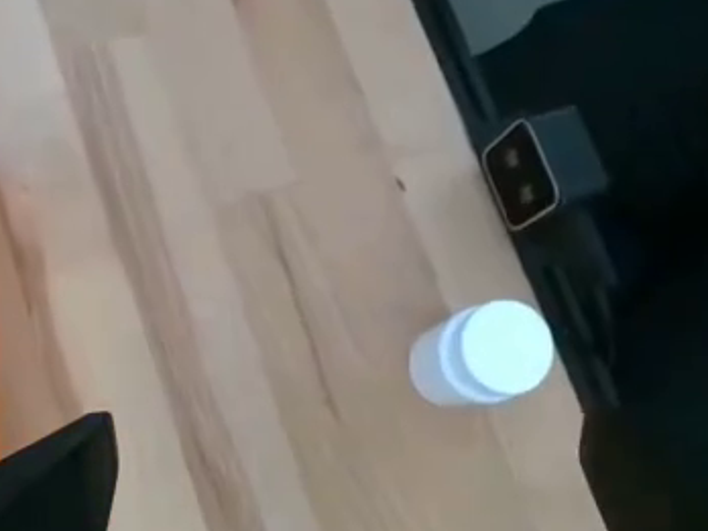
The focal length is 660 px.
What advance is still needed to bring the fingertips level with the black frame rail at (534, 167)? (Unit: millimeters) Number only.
191
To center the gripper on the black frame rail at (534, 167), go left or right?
right
